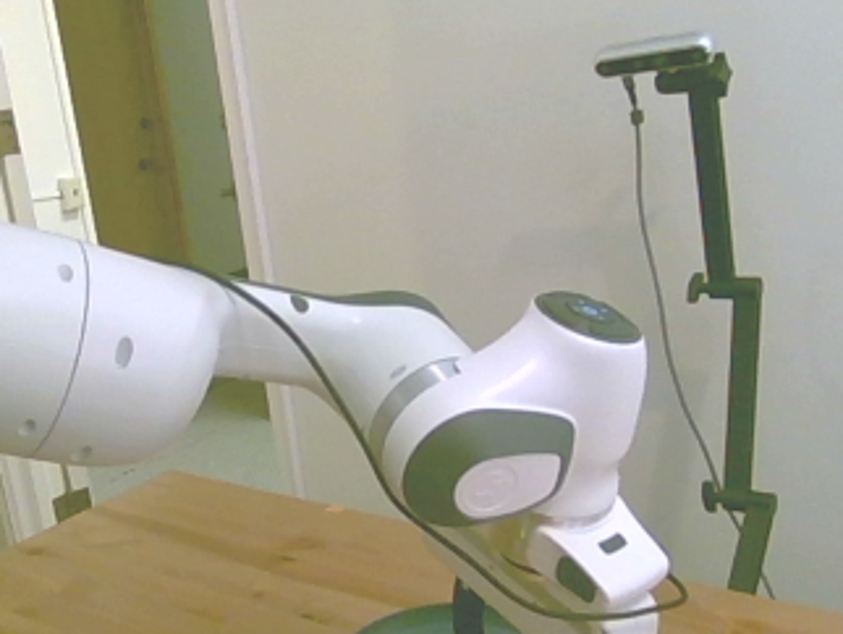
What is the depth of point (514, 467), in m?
0.588
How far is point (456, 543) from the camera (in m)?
0.772
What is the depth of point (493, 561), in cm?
74.1
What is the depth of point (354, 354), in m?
0.655
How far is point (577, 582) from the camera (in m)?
0.651
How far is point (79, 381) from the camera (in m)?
0.448
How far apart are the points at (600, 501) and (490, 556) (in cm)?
11.5
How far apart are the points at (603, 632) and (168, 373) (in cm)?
35.1
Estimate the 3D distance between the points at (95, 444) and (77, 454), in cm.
1.1
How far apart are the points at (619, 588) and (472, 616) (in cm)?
17.8
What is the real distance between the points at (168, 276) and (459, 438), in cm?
18.9
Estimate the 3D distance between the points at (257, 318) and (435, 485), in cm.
14.4
